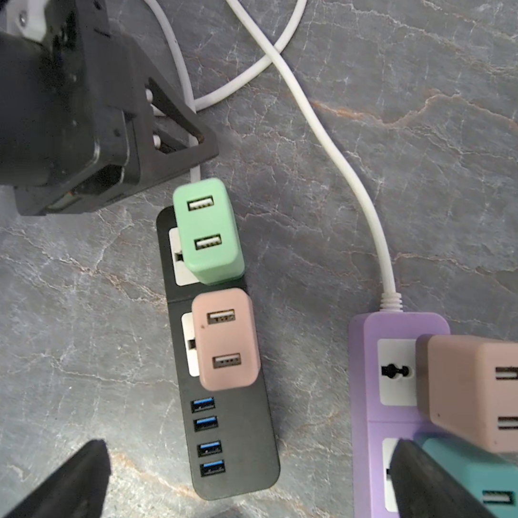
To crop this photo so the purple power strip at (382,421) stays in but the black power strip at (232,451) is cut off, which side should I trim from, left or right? left
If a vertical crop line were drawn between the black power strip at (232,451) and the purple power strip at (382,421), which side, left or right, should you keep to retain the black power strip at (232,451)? left
